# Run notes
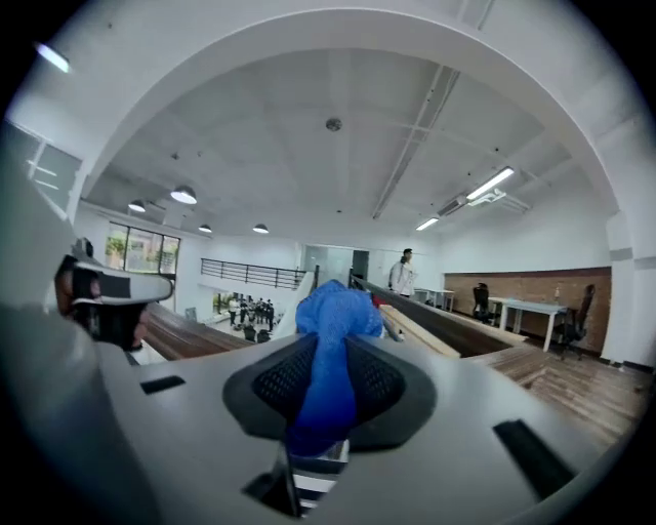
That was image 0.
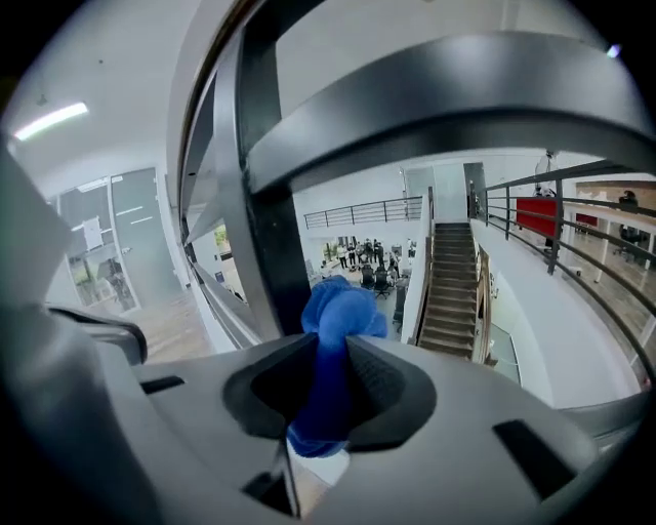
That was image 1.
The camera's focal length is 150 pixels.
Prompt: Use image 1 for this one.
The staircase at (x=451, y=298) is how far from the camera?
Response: Around 3.21 metres.

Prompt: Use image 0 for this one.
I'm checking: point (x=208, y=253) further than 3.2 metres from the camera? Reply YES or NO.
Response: YES

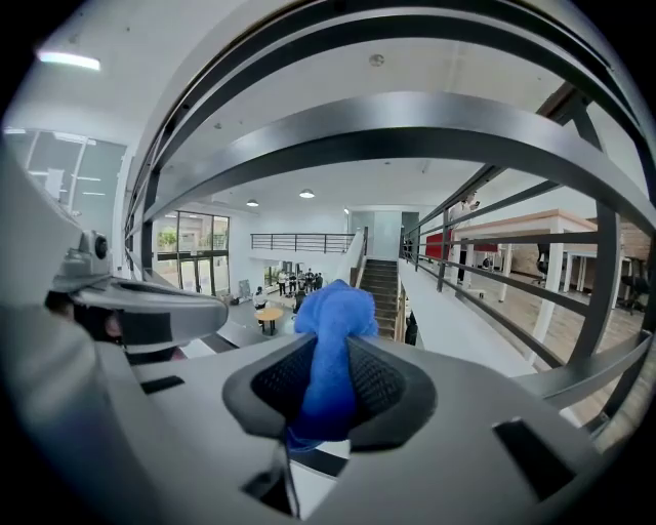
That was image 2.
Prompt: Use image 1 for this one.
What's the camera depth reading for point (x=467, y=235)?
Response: Somewhere near 3.83 metres.

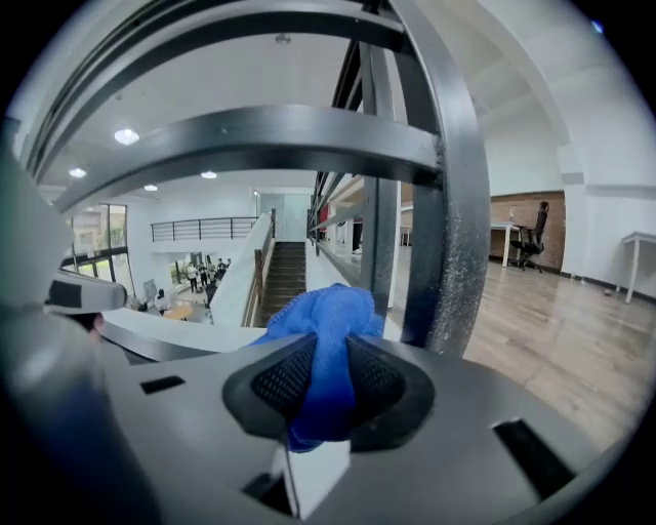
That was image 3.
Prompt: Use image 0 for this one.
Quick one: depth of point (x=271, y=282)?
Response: 6.66 metres.

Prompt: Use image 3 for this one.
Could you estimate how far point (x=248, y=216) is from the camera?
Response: About 6.02 metres from the camera.

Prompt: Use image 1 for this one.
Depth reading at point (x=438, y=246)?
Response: Depth: 4.23 metres.

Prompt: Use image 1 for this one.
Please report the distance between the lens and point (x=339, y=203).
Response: The camera is 7.32 metres from point (x=339, y=203).

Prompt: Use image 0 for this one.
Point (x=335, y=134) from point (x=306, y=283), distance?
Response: Estimated: 4.28 metres.

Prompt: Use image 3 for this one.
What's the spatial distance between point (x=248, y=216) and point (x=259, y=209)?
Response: Close to 1.50 metres.

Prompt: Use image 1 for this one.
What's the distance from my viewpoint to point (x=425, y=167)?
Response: I'd say 5.72 metres.

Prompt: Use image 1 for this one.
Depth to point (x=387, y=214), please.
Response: Point (x=387, y=214) sits about 6.09 metres away.

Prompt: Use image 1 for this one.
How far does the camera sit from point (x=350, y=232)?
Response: Looks like 7.20 metres.

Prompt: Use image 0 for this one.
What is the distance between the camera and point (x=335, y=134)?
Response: Approximately 2.52 metres.

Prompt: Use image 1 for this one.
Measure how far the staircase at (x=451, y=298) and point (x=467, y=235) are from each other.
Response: About 2.23 metres apart.

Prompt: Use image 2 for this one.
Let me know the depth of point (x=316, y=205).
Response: 7.11 metres or so.

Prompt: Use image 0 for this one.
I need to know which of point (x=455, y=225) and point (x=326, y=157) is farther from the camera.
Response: It would be point (x=455, y=225).

